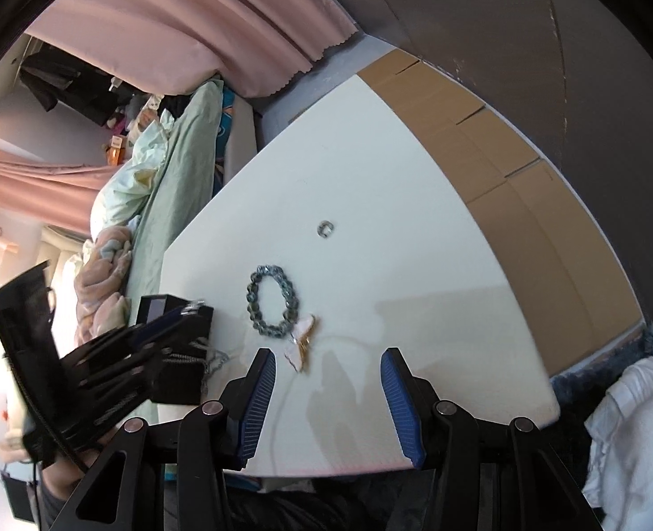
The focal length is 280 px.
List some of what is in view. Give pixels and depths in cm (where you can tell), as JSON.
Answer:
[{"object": "ring", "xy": [326, 229]}, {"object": "butterfly pendant", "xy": [301, 340], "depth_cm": 19.0}, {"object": "black box", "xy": [165, 309]}, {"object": "bead bracelet", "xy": [273, 307]}]

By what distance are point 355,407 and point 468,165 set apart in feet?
2.23

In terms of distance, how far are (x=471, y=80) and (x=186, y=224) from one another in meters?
0.90

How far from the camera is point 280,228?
253 mm

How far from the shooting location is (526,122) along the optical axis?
18.91 inches

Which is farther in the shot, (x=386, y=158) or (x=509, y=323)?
(x=386, y=158)

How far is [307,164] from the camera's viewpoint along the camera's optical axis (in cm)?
26.2

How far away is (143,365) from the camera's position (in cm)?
13.4

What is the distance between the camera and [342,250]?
0.651ft

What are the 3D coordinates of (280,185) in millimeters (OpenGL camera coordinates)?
(-47, 84, -278)

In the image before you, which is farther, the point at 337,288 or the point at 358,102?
the point at 358,102

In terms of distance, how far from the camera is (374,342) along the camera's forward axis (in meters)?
0.16

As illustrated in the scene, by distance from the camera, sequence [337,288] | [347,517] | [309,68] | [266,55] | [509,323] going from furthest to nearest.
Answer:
[309,68] → [266,55] → [347,517] → [337,288] → [509,323]

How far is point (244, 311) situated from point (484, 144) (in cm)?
71.9

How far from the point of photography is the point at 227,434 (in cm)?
6.6

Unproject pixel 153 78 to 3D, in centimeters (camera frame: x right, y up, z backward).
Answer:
(-86.8, 97.9, -95.2)

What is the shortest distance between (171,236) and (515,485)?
62.0cm

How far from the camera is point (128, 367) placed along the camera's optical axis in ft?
0.43
